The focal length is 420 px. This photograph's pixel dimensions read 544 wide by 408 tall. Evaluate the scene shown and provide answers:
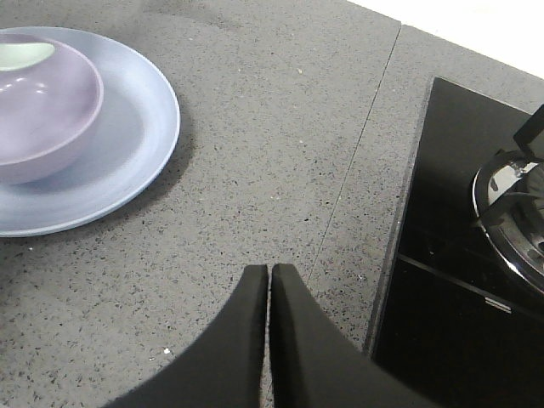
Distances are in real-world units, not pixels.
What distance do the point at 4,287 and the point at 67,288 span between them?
0.124ft

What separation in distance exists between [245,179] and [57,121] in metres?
0.16

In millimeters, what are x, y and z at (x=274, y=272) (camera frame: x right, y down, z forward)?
(0, 23, 116)

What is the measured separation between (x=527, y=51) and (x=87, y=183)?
21.61 inches

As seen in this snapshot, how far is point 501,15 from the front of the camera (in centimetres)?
53.2

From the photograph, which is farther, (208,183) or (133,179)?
(208,183)

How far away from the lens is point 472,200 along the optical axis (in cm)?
39.8

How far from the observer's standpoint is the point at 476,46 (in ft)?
1.86

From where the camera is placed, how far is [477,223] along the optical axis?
1.254 ft

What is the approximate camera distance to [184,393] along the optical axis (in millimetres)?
60

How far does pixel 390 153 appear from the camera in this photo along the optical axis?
42.4 centimetres

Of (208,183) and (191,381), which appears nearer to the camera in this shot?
(191,381)

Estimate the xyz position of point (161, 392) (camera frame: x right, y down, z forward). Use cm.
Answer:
(-1.6, 2.9, 6.0)

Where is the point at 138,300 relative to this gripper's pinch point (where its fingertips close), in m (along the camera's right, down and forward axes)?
(-0.092, 0.045, 0.167)

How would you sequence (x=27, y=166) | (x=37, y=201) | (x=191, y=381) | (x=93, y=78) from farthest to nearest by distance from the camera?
1. (x=93, y=78)
2. (x=37, y=201)
3. (x=27, y=166)
4. (x=191, y=381)

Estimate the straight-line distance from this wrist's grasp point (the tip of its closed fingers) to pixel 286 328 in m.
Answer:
0.04

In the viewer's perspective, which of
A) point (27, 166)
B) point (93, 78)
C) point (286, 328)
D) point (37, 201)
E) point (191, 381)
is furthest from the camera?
point (93, 78)

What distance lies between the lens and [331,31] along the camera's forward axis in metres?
0.53

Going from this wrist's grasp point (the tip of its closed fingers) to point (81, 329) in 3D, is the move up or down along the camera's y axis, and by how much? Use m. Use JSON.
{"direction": "down", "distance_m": 0.058}

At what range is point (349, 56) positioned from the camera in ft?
1.67

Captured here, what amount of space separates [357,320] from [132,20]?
388 millimetres

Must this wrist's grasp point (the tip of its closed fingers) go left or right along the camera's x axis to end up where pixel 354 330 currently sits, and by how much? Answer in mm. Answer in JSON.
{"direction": "right", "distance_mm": 59}

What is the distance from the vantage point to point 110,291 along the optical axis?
0.29 metres

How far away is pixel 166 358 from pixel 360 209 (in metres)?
0.20

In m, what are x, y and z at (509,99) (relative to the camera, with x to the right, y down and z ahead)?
(0.287, -0.110, 0.519)

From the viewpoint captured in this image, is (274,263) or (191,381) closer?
(191,381)

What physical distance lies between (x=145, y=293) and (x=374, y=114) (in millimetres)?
298
